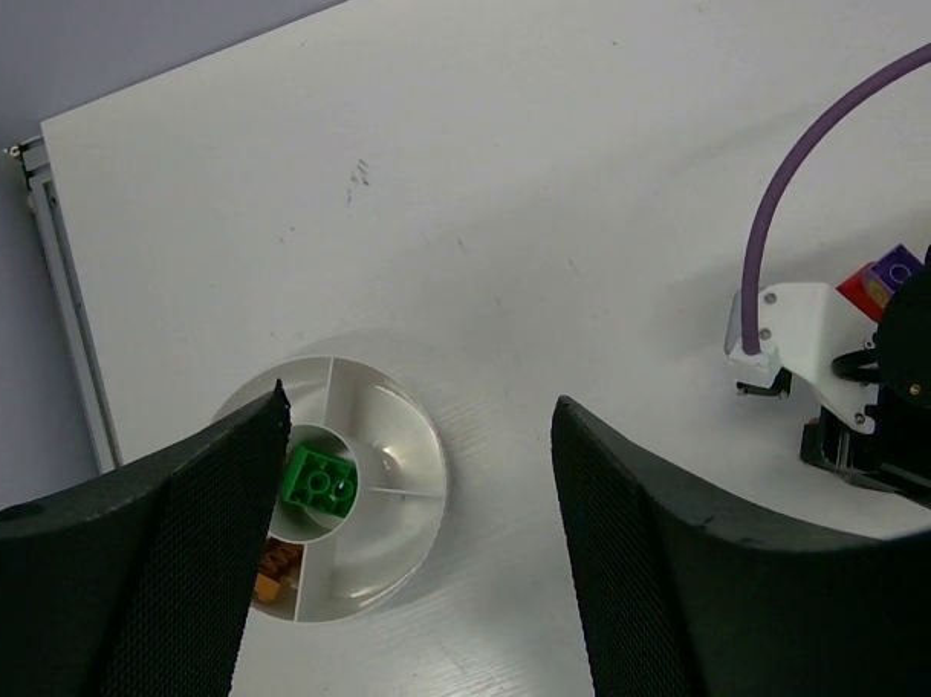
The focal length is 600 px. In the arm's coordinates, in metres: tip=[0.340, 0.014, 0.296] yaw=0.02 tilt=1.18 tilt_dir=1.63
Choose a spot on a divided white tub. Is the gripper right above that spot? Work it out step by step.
Divided white tub: at (395, 440)
Spot straight below the gripper: (469, 478)
Error right in the picture ≈ -0.051 m
Error up in the picture ≈ 0.024 m
Picture right, in the arm's axes = (cos(yaw), sin(yaw)) = (cos(0.02), sin(0.02)) = (1.000, 0.020)
Picture up, in the arm's axes = (-sin(yaw), cos(yaw)) = (-0.020, 1.000)
Move = error right × picture right + error up × picture up = -0.051 × (1.000, 0.020) + 0.024 × (-0.020, 1.000) = (-0.051, 0.023) m
New position = tip + move = (0.340, 0.014) + (-0.051, 0.023) = (0.289, 0.037) m
Distance to move = √((-0.051)² + 0.023²) = 0.056 m
Lined up (within 0.02 m)? 0.056 ≥ 0.02, so no
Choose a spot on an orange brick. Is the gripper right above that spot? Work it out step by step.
Orange brick: at (274, 563)
Spot straight below the gripper: (469, 478)
Error right in the picture ≈ -0.109 m
Error up in the picture ≈ -0.053 m
Picture right, in the arm's axes = (cos(yaw), sin(yaw)) = (cos(0.02), sin(0.02)) = (1.000, 0.020)
Picture up, in the arm's axes = (-sin(yaw), cos(yaw)) = (-0.020, 1.000)
Move = error right × picture right + error up × picture up = -0.109 × (1.000, 0.020) + (-0.053) × (-0.020, 1.000) = (-0.108, -0.055) m
New position = tip + move = (0.340, 0.014) + (-0.108, -0.055) = (0.232, -0.041) m
Distance to move = √((-0.108)² + (-0.055)²) = 0.121 m
Lined up (within 0.02 m)? 0.121 ≥ 0.02, so no
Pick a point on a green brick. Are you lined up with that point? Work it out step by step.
Green brick: at (320, 482)
Spot straight below the gripper: (469, 478)
Error right in the picture ≈ -0.087 m
Error up in the picture ≈ -0.007 m
Picture right, in the arm's axes = (cos(yaw), sin(yaw)) = (cos(0.02), sin(0.02)) = (1.000, 0.020)
Picture up, in the arm's axes = (-sin(yaw), cos(yaw)) = (-0.020, 1.000)
Move = error right × picture right + error up × picture up = -0.087 × (1.000, 0.020) + (-0.007) × (-0.020, 1.000) = (-0.087, -0.009) m
New position = tip + move = (0.340, 0.014) + (-0.087, -0.009) = (0.253, 0.005) m
Distance to move = √((-0.087)² + (-0.009)²) = 0.087 m
Lined up (within 0.02 m)? 0.087 ≥ 0.02, so no
